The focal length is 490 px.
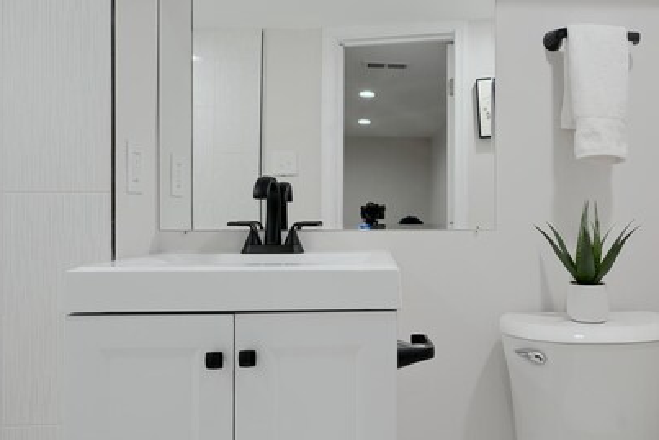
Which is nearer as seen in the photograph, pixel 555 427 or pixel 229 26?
pixel 555 427

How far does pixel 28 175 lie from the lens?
47.5 inches

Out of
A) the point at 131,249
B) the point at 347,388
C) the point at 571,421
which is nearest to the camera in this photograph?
the point at 347,388

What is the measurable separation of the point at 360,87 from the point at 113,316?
34.4 inches

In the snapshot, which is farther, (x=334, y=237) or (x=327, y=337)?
(x=334, y=237)

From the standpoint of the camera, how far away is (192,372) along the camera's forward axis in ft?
2.81

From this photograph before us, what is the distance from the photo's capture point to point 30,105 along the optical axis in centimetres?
121

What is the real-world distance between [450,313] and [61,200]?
1.00 m

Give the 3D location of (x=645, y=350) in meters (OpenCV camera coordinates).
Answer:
(0.72, 0.30, 1.04)

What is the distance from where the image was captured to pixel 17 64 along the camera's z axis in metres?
1.21

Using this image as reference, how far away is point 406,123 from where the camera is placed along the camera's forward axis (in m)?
1.37

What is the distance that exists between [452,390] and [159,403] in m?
0.82

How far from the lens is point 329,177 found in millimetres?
1417

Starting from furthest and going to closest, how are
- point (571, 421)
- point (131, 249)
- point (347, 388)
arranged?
1. point (131, 249)
2. point (571, 421)
3. point (347, 388)

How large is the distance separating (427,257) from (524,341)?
0.36 metres

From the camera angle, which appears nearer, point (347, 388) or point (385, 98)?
point (347, 388)

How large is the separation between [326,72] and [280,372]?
2.91ft

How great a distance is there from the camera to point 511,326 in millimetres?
1168

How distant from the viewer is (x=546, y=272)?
1324 millimetres

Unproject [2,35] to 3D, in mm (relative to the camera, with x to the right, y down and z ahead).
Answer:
(-711, -410, 1206)

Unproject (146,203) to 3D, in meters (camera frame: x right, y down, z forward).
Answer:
(-0.46, -0.04, 1.36)

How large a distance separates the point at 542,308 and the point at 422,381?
1.30ft

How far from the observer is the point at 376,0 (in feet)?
4.59
